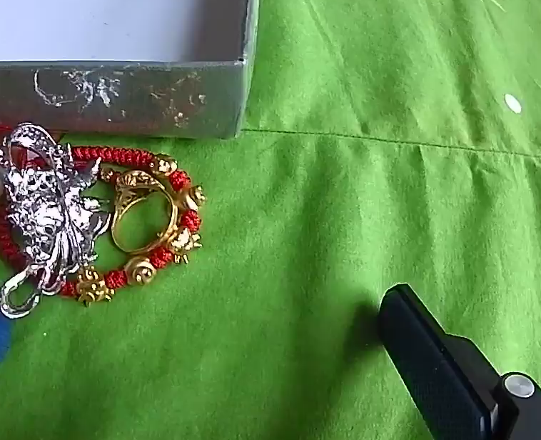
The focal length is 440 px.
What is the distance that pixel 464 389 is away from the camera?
0.078m

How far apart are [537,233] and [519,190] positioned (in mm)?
18

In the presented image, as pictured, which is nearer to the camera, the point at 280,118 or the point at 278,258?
the point at 278,258

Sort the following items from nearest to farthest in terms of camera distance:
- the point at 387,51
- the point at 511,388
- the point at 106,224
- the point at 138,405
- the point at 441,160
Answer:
1. the point at 511,388
2. the point at 138,405
3. the point at 106,224
4. the point at 441,160
5. the point at 387,51

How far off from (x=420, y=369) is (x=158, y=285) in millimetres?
72

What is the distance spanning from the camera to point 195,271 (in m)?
0.121

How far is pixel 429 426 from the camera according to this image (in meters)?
0.088

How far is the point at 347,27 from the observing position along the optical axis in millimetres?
177

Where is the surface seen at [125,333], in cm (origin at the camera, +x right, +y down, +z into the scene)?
(-3.8, 3.1, 11.0)

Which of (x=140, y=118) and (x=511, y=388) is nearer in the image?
(x=511, y=388)

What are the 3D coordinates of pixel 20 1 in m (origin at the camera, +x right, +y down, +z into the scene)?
(-0.114, -0.101, 0.161)

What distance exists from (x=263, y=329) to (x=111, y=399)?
4.4cm

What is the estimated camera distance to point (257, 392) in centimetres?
10.8

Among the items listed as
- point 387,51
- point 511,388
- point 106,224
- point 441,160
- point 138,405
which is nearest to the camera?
point 511,388

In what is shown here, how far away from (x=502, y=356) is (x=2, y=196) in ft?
0.541

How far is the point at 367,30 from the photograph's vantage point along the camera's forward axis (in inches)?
6.98

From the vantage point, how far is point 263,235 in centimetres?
12.9

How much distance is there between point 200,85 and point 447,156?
0.301 ft

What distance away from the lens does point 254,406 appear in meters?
0.106

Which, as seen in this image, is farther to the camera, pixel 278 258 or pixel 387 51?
pixel 387 51

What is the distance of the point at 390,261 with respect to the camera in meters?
0.128

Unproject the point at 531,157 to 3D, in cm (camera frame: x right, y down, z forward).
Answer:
(10.7, -2.2, 15.4)

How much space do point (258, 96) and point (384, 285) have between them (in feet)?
0.253
